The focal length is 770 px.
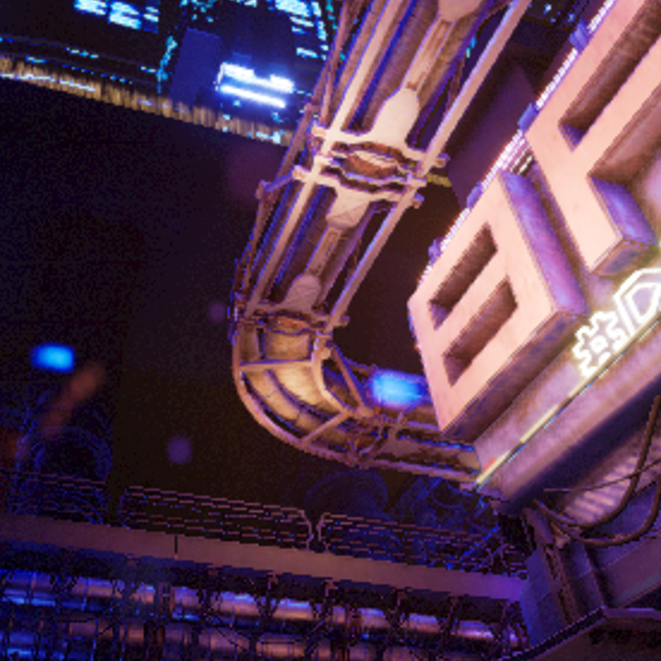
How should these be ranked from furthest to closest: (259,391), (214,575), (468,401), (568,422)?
(259,391) → (214,575) → (468,401) → (568,422)

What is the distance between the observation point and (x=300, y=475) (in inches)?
2735

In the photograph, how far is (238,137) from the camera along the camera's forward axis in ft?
260

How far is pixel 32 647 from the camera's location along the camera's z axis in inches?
669

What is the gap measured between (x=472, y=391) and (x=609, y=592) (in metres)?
3.63

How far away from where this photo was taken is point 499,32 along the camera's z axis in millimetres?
14800

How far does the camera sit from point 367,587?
19.6 m

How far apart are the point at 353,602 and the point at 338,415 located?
17.7 feet

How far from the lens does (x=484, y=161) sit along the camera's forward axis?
21.7 m

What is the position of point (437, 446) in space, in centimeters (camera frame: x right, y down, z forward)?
(318, 372, 2491)

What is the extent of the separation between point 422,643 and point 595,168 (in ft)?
44.7

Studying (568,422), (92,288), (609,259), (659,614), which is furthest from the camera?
(92,288)

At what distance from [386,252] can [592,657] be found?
73245 millimetres

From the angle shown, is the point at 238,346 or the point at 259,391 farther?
the point at 259,391

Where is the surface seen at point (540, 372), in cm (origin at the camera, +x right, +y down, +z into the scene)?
(322, 71, 1295)

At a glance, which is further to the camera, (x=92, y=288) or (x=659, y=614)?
(x=92, y=288)

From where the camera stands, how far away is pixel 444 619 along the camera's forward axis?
20987 mm

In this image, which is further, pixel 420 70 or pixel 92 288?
pixel 92 288

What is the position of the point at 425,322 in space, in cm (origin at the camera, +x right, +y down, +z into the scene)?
(172, -12, 1541)

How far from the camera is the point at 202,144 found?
249 ft

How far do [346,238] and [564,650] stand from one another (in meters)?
12.8

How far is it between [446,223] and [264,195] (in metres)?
66.0

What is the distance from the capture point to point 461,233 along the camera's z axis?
584 inches
